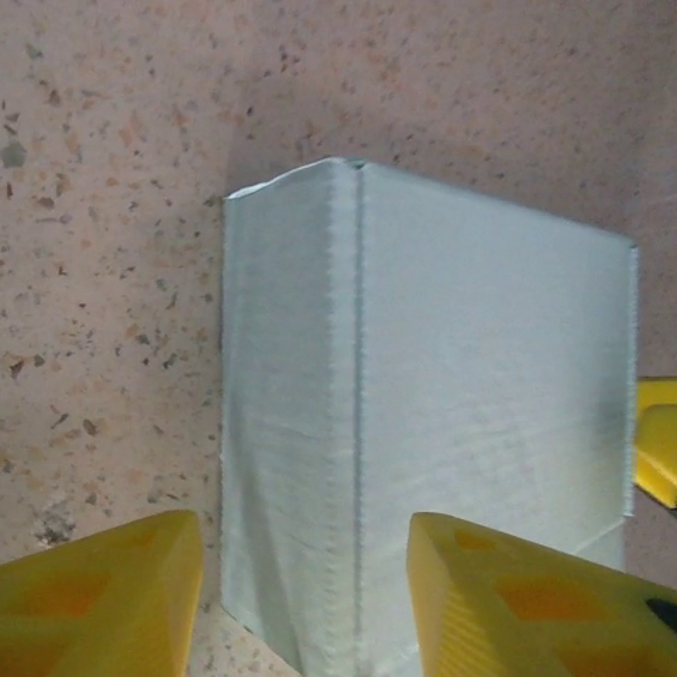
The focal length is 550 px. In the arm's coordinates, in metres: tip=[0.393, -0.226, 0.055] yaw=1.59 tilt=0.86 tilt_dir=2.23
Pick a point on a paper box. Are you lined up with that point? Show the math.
Paper box: pixel (429, 337)
Spot straight below the gripper: (175, 487)
Offset right in the picture ≈ 0.037 m
Offset up in the picture ≈ 0.034 m
Picture right, in the arm's axes = (cos(yaw), sin(yaw)) = (cos(1.59), sin(1.59)) = (-0.019, 1.000)
Picture up, in the arm's axes = (-sin(yaw), cos(yaw)) = (-1.000, -0.019)
Move = offset right × picture right + offset up × picture up = 0.037 × (-0.019, 1.000) + 0.034 × (-1.000, -0.019) = (-0.035, 0.036) m
Target = tip + move = (0.393, -0.226) + (-0.035, 0.036) = (0.358, -0.190) m
Length of the move = √((-0.035)² + 0.036²) = 0.050 m
Lined up (within 0.02 m)? 0.050 ≥ 0.02, so no
